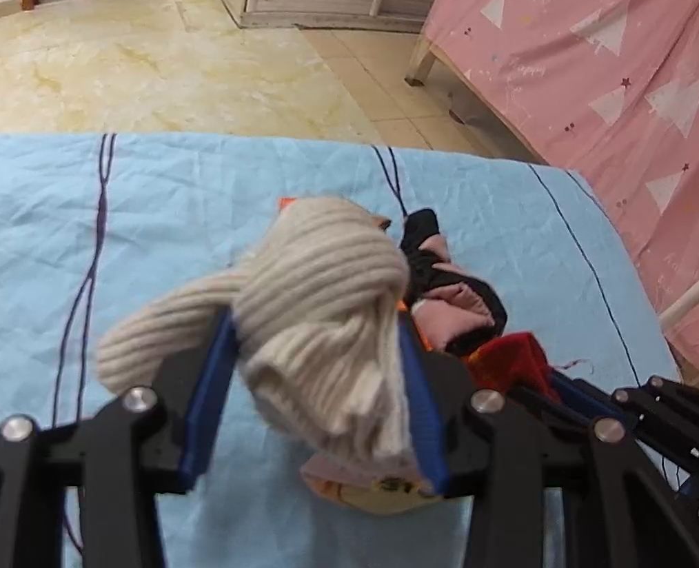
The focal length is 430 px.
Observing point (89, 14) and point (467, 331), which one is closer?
point (467, 331)

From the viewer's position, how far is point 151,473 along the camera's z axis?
0.215ft

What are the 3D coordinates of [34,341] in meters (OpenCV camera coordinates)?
(-0.156, 0.036, 0.171)

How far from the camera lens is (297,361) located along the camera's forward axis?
9.6 centimetres

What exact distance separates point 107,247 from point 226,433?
122mm

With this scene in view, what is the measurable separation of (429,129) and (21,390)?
1.761 m

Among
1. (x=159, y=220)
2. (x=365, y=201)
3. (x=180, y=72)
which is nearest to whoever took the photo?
(x=159, y=220)

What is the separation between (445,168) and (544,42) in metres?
1.335

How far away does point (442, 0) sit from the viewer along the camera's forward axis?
1.500 m

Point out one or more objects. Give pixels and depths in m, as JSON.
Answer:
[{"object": "knotted beige sock", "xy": [327, 309], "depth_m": 0.102}]

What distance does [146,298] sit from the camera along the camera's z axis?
0.206 metres

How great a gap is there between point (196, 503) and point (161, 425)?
0.117m

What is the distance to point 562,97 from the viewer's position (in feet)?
4.133

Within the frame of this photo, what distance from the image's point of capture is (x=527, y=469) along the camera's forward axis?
0.065 metres

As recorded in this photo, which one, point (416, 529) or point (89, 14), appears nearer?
point (416, 529)

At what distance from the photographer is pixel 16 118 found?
110.8cm

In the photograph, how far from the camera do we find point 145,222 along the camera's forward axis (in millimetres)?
228

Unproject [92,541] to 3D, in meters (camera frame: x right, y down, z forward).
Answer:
(-0.035, 0.039, 0.045)
